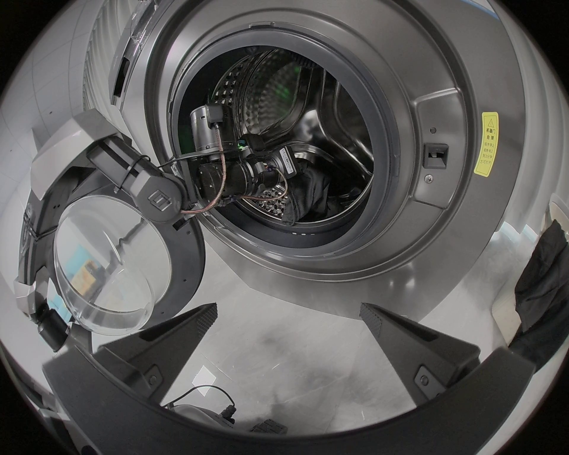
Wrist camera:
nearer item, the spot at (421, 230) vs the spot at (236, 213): the spot at (421, 230)
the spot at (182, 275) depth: 32 centimeters
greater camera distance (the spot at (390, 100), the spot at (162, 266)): the spot at (162, 266)
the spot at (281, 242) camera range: 30 centimeters
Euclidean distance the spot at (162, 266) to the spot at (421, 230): 46 centimeters
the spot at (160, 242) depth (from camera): 27 centimeters
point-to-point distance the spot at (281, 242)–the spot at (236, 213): 12 centimeters
